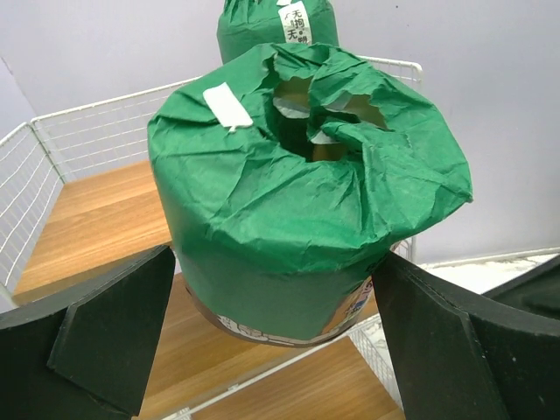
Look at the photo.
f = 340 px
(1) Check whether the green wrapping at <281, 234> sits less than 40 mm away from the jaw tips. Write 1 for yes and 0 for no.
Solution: 0
